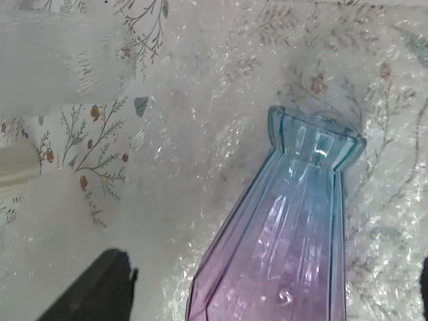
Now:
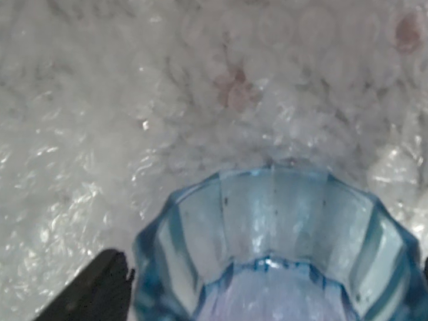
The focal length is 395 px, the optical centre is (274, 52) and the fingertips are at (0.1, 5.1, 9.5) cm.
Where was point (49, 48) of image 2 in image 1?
[255, 51]
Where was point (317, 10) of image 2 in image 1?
[354, 56]
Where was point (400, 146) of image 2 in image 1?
[376, 119]
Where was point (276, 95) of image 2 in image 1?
[332, 88]
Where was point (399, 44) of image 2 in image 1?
[380, 73]
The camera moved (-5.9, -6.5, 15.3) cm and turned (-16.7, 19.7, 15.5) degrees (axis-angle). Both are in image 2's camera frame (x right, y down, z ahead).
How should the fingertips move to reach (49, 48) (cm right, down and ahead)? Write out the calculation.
Match in image 1: (255, 51)
Lens distortion: small
With the camera's turn undone = (255, 51) rotated by (16.7, -19.7, -15.5) degrees = (91, -46)
Disparity in y = -46 − 48 = -94 px
Pixels from centre = -46 − 52 = -98 px
Depth = (focal length × move down − pixels from centre × move ahead) / disparity = (395 × (-6.5) − (-98) × 15.3) / (-94) = (-2567.5 − (-1499.4)) / (-94) = -1068.1 / (-94) = 11.4 cm
Right of the camera = (x − centre x) × depth / focal length = (49 − 274) × 11.4 / 395 = -6.5 cm
Down from the camera = (y − centre y) × depth / focal length = (48 − 52) × 11.4 / 395 = -0.1 cm
From the fingertips = (right, down, depth) − fingertips = (-6.5, -0.1, 11.4) − (0.1, 5.1, 9.5) = (-6.6, -5.2, 1.9) cm
Between the fingers? no
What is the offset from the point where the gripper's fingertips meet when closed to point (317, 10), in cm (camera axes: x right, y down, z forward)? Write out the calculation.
Match in image 1: (354, 56)
Lens distortion: small
With the camera's turn undone = (354, 56) rotated by (16.7, -19.7, -15.5) degrees = (200, -65)
Disparity in x = 200 − 317 = -117 px
Pixels from centre = 200 − 274 = -74 px
Depth = (focal length × move right − pixels from centre × move ahead) / disparity = (395 × (-5.9) − (-74) × 15.3) / (-117) = (-2330.5 − (-1132.2)) / (-117) = -1198.3 / (-117) = 10.2 cm
Right of the camera = (x − centre x) × depth / focal length = (317 − 274) × 10.2 / 395 = 1.1 cm
Down from the camera = (y − centre y) × depth / focal length = (10 − 52) × 10.2 / 395 = -1.1 cm
From the fingertips = (right, down, depth) − fingertips = (1.1, -1.1, 10.2) − (0.1, 5.1, 9.5) = (1.0, -6.2, 0.7) cm
Between the fingers? no
